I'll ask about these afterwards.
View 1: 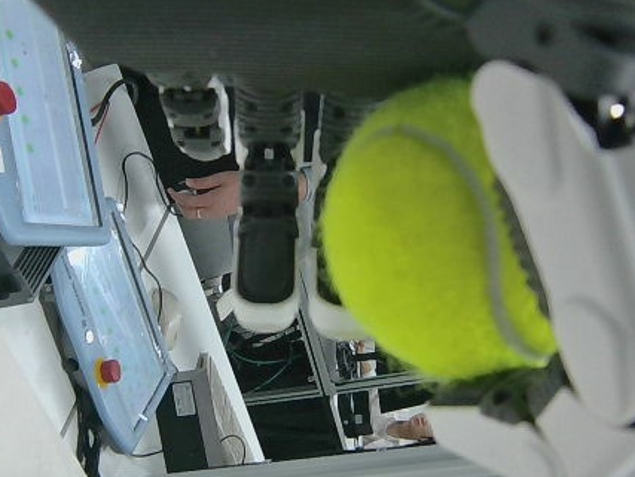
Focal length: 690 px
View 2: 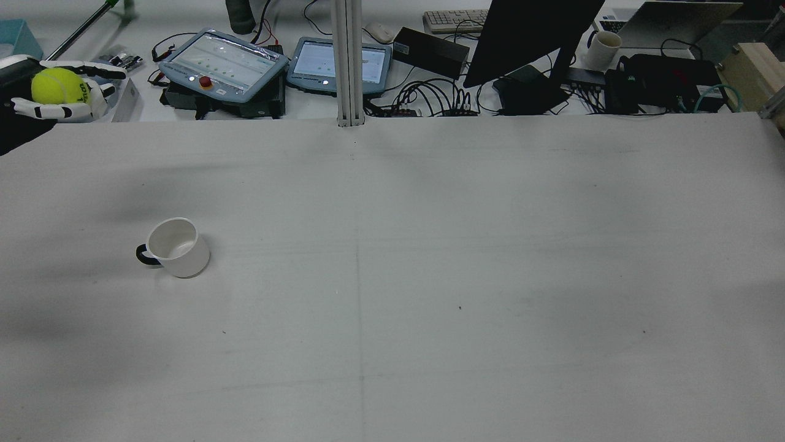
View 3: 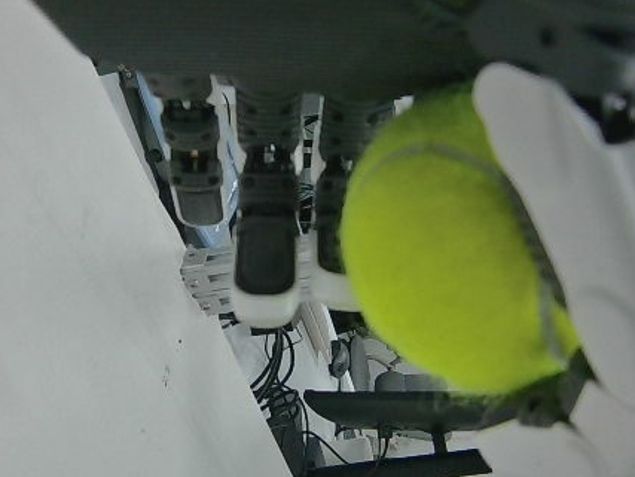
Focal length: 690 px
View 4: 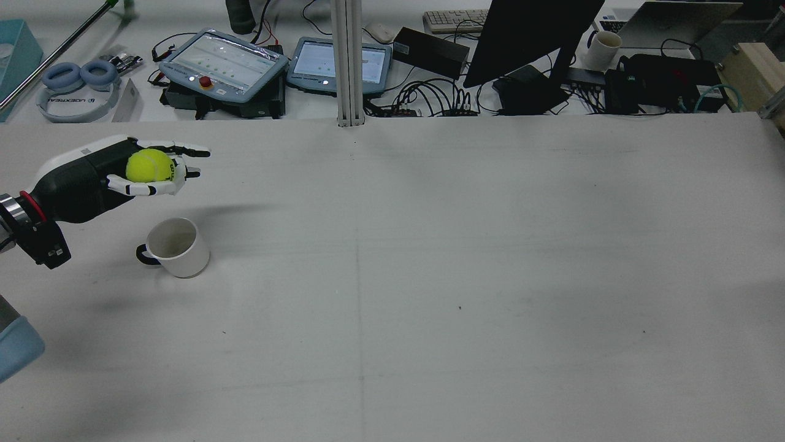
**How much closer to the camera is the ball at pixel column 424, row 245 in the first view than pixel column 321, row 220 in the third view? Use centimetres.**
8 centimetres

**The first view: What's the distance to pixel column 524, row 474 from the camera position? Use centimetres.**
11 centimetres

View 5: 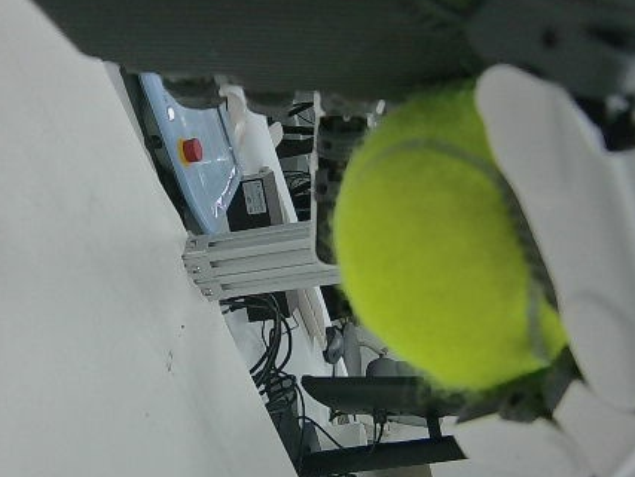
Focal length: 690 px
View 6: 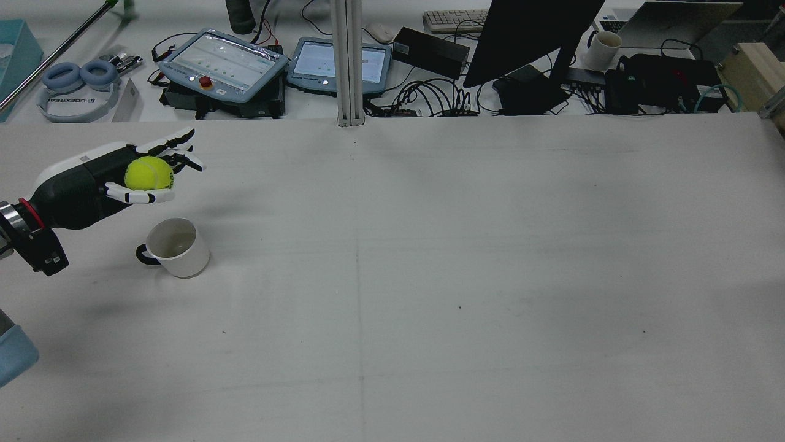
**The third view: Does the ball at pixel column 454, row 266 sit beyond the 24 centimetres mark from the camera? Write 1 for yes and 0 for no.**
0

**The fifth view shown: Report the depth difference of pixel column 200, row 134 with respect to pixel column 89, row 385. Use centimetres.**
43 centimetres

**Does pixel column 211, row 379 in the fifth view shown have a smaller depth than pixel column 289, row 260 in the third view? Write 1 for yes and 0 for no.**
0

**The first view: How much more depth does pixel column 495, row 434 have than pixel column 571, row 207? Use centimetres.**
3 centimetres

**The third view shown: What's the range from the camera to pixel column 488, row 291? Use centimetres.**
11 centimetres

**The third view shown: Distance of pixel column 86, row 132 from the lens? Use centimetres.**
52 centimetres

